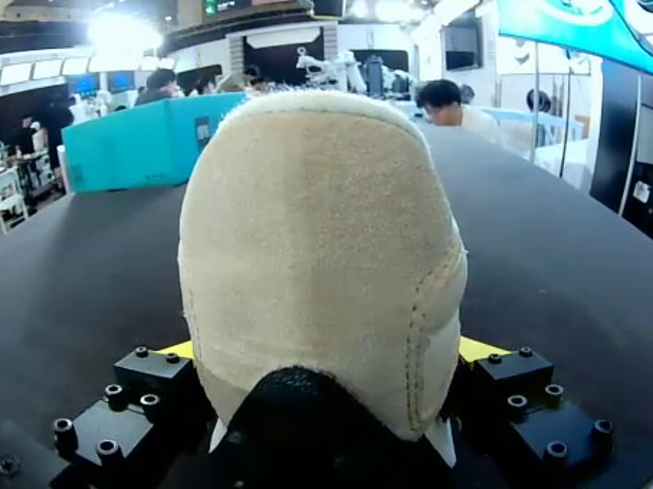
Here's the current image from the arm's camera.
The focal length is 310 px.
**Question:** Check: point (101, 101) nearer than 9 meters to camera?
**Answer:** Yes

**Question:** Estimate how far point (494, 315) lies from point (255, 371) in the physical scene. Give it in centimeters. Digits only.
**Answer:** 15.6

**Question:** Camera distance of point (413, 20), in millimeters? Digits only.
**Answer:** 4421

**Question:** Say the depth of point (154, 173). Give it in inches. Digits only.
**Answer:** 17.0

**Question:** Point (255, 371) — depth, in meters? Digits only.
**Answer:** 0.063

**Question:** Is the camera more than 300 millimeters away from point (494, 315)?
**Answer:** No

